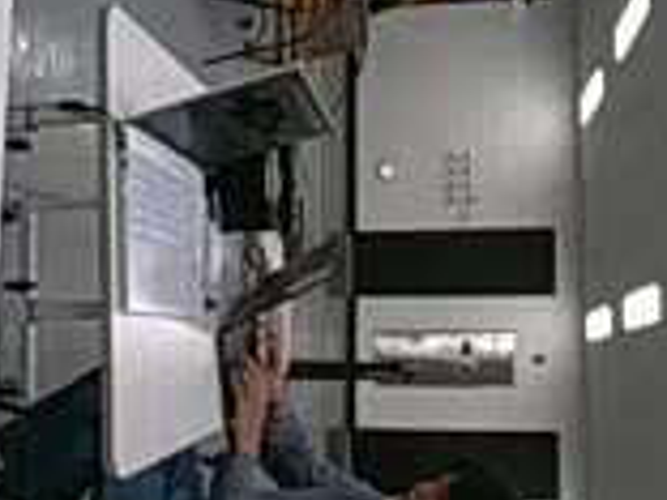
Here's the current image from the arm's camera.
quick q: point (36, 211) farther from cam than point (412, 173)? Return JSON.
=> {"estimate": false}
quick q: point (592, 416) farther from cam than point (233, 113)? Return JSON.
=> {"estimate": true}
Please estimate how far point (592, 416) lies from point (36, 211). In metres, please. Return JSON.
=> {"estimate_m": 5.51}
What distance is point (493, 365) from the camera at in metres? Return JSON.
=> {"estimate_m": 6.94}
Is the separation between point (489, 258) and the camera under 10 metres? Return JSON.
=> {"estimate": true}
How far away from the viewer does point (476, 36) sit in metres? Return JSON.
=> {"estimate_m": 6.96}
